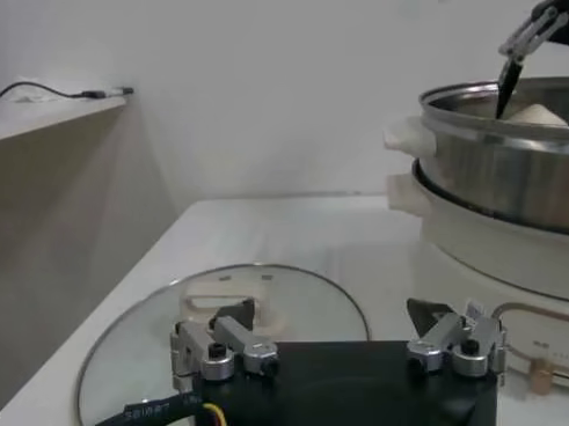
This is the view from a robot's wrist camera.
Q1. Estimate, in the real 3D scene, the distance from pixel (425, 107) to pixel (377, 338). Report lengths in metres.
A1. 0.229 metres.

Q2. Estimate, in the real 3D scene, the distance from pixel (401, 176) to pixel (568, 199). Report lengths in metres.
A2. 0.180 metres.

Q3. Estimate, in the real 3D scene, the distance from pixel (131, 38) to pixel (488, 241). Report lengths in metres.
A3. 0.642 metres.

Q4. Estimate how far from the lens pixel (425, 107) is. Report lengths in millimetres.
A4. 333 millimetres.

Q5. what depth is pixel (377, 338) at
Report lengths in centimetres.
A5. 37.8 centimetres.

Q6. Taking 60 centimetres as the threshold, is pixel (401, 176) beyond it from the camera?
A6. Nope.

